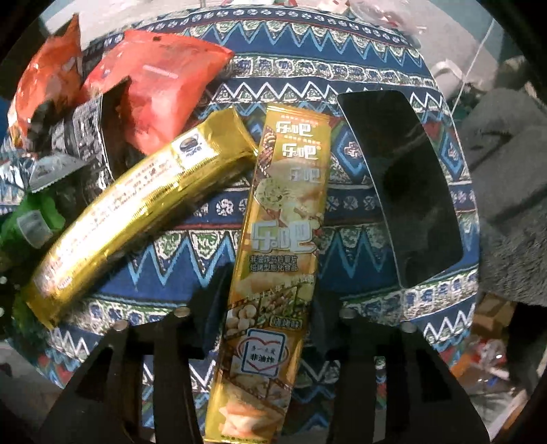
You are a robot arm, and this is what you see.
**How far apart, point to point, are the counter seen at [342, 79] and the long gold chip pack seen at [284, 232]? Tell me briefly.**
My estimate is 0.155 m.

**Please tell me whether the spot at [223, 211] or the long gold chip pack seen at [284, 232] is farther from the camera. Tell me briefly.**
The more distant is the spot at [223, 211].

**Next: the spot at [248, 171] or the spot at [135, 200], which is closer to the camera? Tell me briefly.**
Looks like the spot at [135, 200].

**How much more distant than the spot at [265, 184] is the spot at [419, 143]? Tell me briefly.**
Depth difference is 0.027 m.

